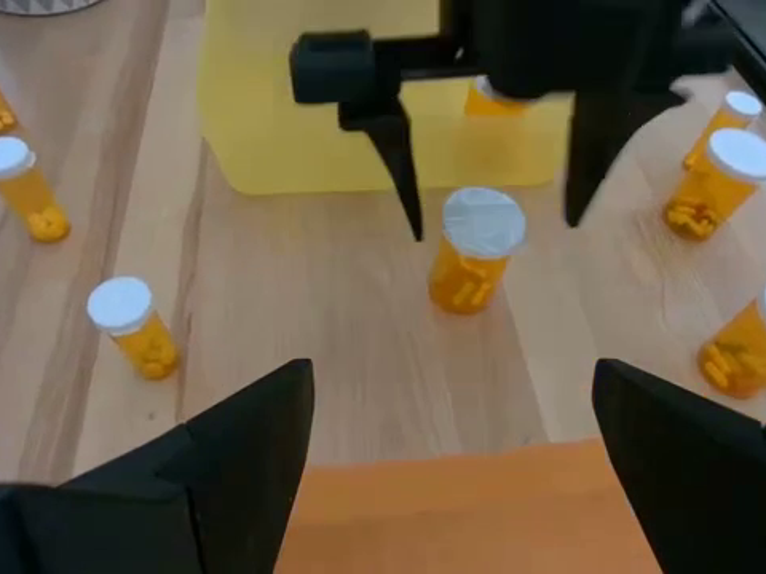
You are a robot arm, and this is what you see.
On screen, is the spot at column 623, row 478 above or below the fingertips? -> below
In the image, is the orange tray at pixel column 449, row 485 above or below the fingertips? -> below
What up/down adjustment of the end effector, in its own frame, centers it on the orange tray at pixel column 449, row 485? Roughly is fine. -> down 0.12 meters
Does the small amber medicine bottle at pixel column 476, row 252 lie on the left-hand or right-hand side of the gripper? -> right
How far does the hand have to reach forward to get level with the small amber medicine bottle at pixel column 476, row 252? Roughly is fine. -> about 0.15 meters
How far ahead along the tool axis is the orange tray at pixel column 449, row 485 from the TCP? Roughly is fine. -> about 0.11 meters
